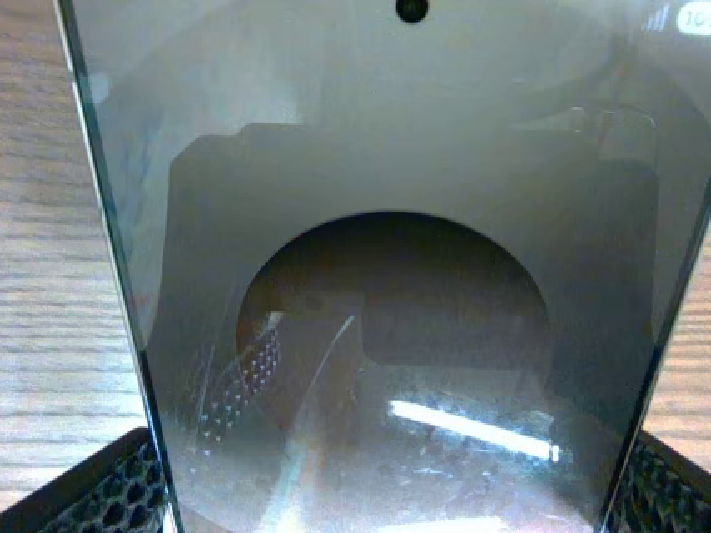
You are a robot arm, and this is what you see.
In the depth comparison of the point at (700, 308) and the point at (325, 393), the closer one is the point at (325, 393).
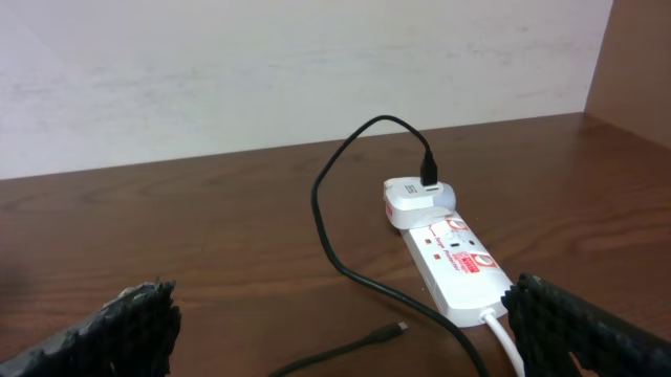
In the depth comparison of the point at (84, 212) and the point at (231, 262), the closer one is the point at (231, 262).
